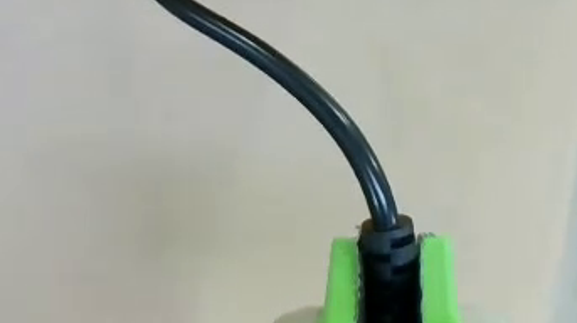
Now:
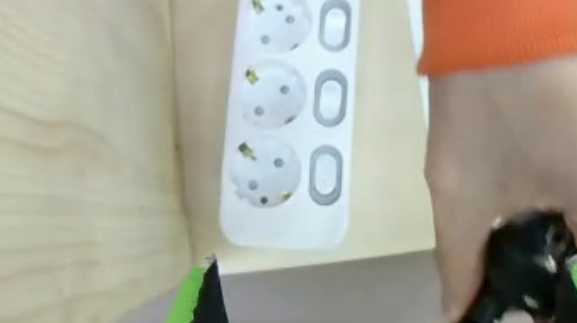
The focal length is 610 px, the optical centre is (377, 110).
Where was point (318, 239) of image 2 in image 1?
out of view
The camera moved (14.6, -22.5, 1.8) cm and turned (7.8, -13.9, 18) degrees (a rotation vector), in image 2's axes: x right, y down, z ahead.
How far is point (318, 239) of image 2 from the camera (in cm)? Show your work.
In image 1: out of view, so can't triangulate
Depth ≈ 31.3 cm
